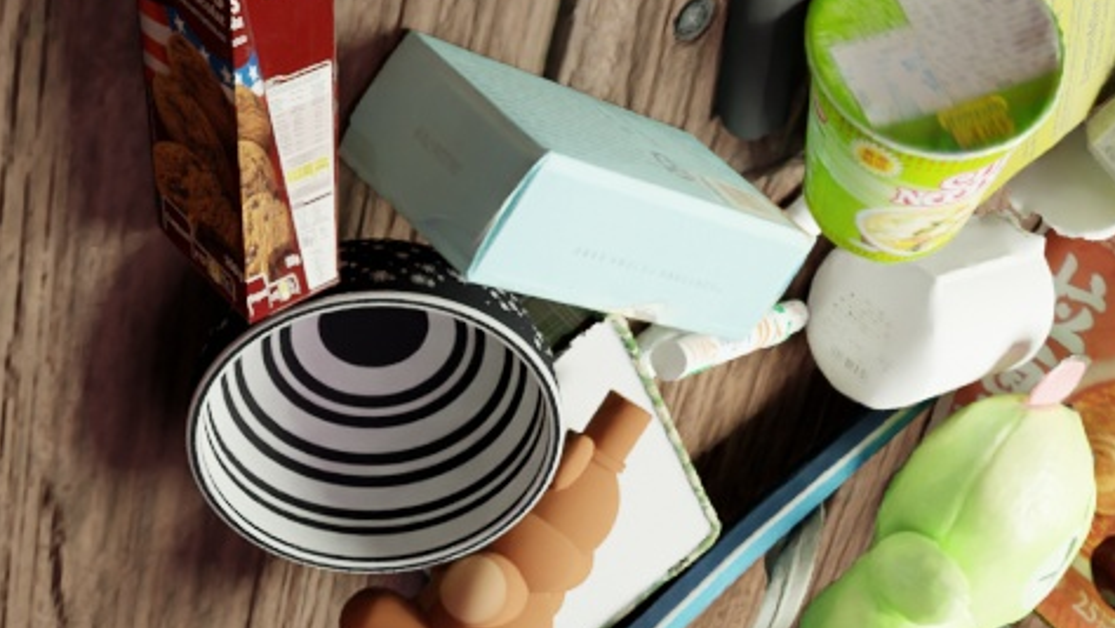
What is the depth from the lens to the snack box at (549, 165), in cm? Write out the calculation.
Opposite edges: (347, 120), (789, 285)
Actual span across the line of sight: about 16.2 cm
Apparent span = sqrt((789 - 347)^2 + (285 - 120)^2) = 472 px
Focal length: about 2160 px
Distance = focal length * actual span / apparent span = 2160 * 16.2 / 472 = 74.1 cm
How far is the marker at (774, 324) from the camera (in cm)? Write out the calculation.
Opposite edges: (651, 372), (818, 226)
Actual span across the line of sight: about 9.2 cm
Apparent span = sqrt((818 - 651)^2 + (372 - 226)^2) = 222 px
Distance = focal length * actual span / apparent span = 2160 * 9.2 / 222 = 89.5 cm
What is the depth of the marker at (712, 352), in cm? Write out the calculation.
Opposite edges: (641, 354), (807, 320)
Actual span across the line of sight: about 7.0 cm
Apparent span = sqrt((807 - 641)^2 + (354 - 320)^2) = 169 px
Distance = focal length * actual span / apparent span = 2160 * 7.0 / 169 = 89.5 cm
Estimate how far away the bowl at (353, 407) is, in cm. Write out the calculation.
Opposite edges: (187, 431), (566, 431)
Actual span across the line of sight: about 12.6 cm
Apparent span = 566 - 187 = 379 px
Distance = focal length * actual span / apparent span = 2160 * 12.6 / 379 = 71.8 cm
